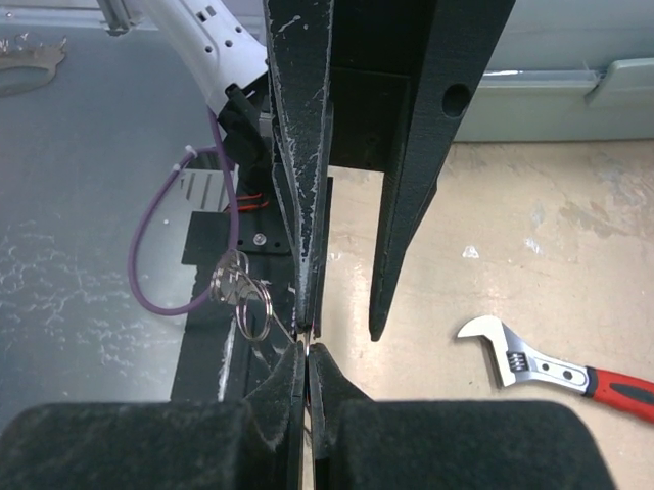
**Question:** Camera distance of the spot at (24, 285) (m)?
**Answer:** 0.46

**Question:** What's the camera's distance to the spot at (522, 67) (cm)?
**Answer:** 45

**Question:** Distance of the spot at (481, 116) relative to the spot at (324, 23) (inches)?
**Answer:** 17

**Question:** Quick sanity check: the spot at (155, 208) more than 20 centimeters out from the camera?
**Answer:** Yes.

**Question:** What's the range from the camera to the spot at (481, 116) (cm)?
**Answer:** 50

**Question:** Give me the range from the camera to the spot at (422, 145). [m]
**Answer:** 0.13

